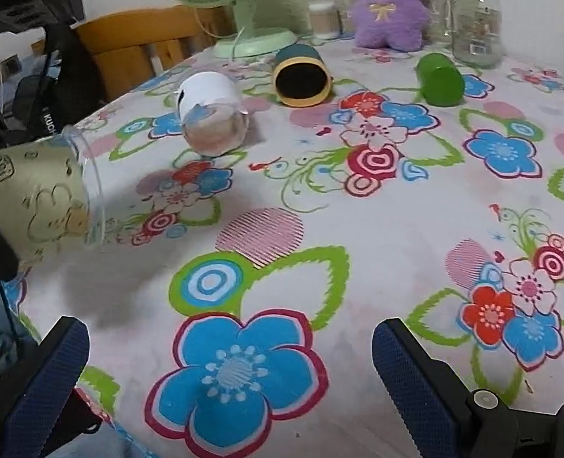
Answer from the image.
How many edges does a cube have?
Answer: A cube has 12 edges.
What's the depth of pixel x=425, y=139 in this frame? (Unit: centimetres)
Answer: Around 31.5 cm.
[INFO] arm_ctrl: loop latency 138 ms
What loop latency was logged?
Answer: The logged loop latency was 138 ms.
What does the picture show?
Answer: It shows a gripper's view of a flower-patterned table with several cup-like containers lying on their sides.
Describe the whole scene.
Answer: A table is covered with a white cloth printed with blue, red and green flowers. Several cup-like containers lie on their sides, and a purple plush item and a clear jar sit at the back. Dark gripper fingers reach in from the bottom, and a wooden chair is behind the table at the upper left.
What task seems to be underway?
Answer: A gripper seems to be about to handle the cup-like containers lying on the table.
